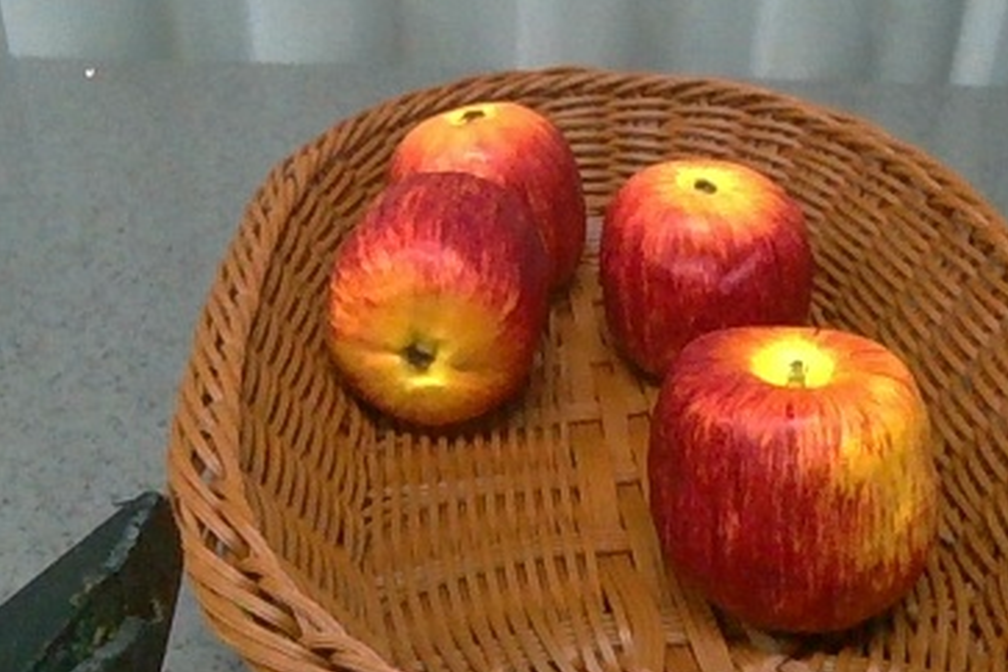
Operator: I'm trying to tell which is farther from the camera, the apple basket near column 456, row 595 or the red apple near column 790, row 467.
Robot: the apple basket
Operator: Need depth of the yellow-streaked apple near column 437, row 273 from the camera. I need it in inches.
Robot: around 12.0 inches
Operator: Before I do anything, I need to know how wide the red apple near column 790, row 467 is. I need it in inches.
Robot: around 2.6 inches
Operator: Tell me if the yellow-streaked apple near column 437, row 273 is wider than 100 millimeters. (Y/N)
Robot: N
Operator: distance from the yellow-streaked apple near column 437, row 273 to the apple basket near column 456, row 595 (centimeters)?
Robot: around 8.6 centimeters
